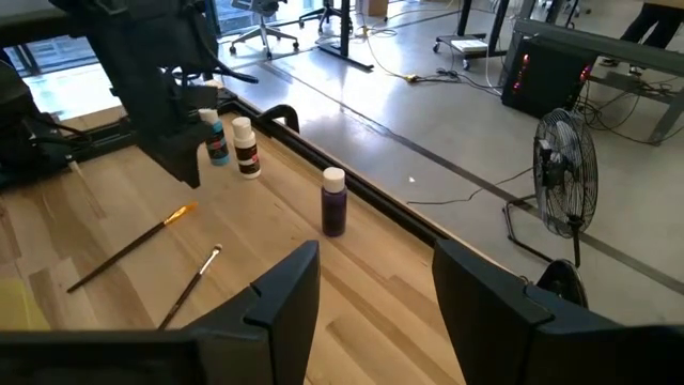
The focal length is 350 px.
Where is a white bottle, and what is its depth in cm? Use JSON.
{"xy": [243, 134], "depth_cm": 52.5}
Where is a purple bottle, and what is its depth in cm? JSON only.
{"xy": [333, 190], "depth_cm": 43.2}
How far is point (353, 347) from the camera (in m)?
0.364
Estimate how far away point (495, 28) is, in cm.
319.5
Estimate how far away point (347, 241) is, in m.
0.478
